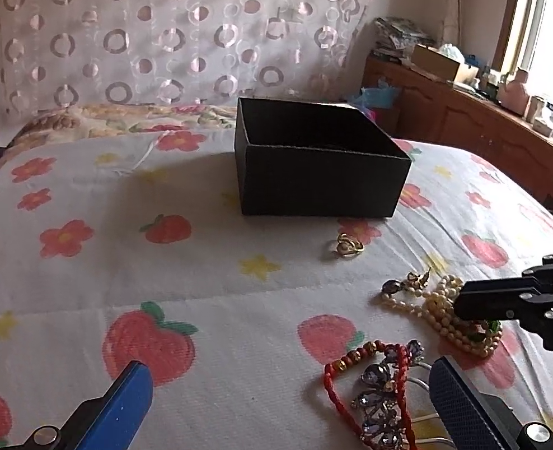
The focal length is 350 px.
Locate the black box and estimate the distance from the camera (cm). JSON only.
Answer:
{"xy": [320, 158], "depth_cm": 23.8}

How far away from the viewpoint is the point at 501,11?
56.24 inches

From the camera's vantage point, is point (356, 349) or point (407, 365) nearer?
point (407, 365)

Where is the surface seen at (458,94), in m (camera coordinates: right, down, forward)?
(0.900, -0.681, 1.476)

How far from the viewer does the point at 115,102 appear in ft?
5.964

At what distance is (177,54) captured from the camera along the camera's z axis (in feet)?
5.868

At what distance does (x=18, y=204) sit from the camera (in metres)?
0.246

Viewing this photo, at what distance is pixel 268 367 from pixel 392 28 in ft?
7.734

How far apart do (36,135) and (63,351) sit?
1141 mm

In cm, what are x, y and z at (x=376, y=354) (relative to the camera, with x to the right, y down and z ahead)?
(5.3, 6.8, 16.8)

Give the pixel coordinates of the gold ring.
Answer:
(347, 245)

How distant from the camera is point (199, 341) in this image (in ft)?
0.539

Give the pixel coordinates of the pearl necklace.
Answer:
(446, 315)

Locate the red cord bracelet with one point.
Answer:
(398, 381)

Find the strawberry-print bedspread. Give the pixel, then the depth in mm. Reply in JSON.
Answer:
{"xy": [181, 275], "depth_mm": 201}

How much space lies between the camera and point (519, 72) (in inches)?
50.51

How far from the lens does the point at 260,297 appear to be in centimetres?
19.4

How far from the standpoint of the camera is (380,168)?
0.250 m

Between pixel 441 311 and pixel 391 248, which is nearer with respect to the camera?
pixel 441 311

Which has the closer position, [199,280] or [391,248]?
[199,280]

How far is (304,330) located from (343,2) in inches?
88.42

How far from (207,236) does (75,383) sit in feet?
0.432
